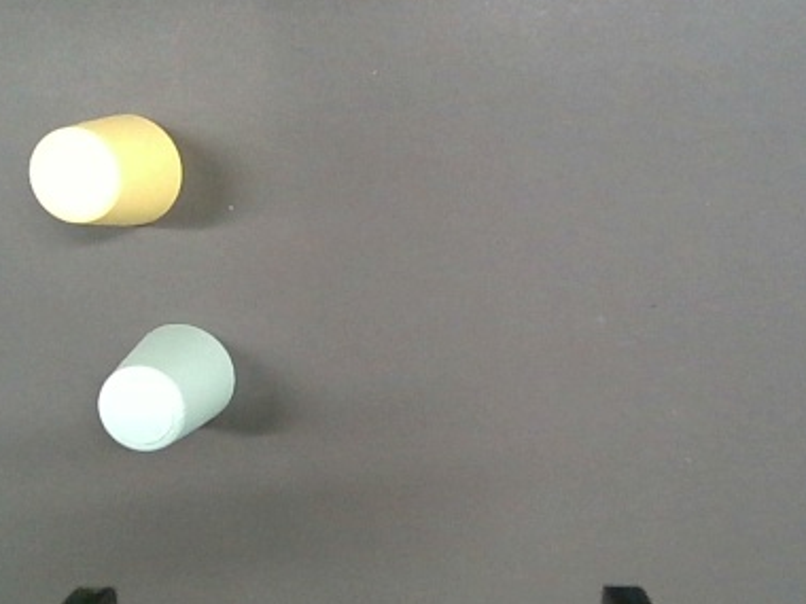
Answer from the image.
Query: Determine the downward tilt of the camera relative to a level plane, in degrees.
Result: about 78 deg
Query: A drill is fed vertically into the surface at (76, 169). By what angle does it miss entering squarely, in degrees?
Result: about 1 deg
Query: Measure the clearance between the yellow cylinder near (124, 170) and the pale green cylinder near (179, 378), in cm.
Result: about 7.5 cm
